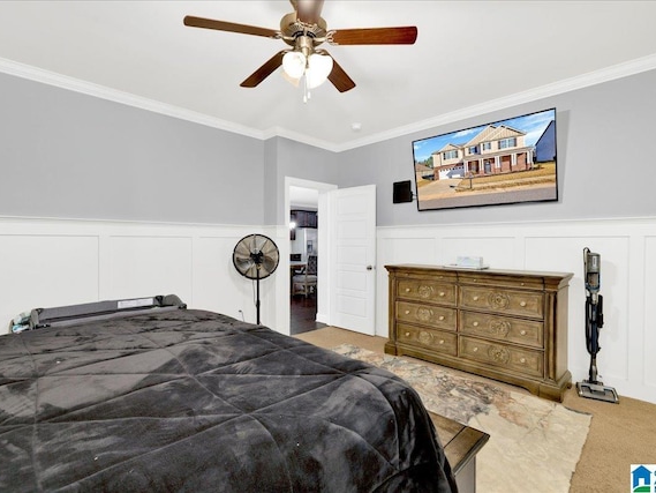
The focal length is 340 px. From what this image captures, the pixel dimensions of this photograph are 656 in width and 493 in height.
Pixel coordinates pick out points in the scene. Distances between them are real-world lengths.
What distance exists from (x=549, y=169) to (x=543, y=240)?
65 centimetres

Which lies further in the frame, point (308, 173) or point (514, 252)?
point (308, 173)

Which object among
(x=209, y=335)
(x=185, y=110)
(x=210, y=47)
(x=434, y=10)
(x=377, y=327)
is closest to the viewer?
(x=209, y=335)

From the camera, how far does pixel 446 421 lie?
1.43 m

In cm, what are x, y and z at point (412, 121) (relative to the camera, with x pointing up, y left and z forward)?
(147, -99, 395)

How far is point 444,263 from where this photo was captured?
3799mm

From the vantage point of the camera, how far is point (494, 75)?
2859 millimetres

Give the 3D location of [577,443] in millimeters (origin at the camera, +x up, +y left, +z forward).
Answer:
(-1194, -1509, 2003)

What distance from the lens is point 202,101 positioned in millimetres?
3411

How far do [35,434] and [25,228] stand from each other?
2.79 m

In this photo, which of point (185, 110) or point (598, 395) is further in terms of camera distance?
point (185, 110)

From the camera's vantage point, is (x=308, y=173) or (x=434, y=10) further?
(x=308, y=173)

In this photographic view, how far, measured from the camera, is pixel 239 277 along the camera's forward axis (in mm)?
4108

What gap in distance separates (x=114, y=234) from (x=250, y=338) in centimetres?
243

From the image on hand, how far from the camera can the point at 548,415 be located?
234 centimetres

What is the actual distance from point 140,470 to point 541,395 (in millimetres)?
2915

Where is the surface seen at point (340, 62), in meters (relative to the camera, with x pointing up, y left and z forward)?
(1.45, -0.10, 2.67)

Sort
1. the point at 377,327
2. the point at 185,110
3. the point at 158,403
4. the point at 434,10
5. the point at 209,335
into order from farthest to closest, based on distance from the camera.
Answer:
1. the point at 377,327
2. the point at 185,110
3. the point at 434,10
4. the point at 209,335
5. the point at 158,403

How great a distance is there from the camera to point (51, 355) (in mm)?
1323

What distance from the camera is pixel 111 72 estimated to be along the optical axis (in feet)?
9.37

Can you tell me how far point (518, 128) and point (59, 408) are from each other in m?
3.73

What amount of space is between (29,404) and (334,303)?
4.10 m

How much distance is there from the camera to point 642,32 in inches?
88.1
